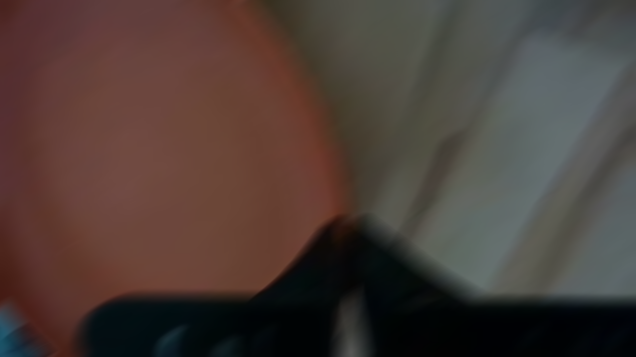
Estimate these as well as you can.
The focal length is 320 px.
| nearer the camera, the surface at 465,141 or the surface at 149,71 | the surface at 149,71 |
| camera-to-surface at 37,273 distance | 0.17 meters |
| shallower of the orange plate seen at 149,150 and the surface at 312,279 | the surface at 312,279 |
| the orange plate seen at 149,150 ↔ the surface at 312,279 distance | 0.12 meters |
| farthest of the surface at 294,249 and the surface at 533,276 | the surface at 533,276 |
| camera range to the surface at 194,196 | 0.15 meters |
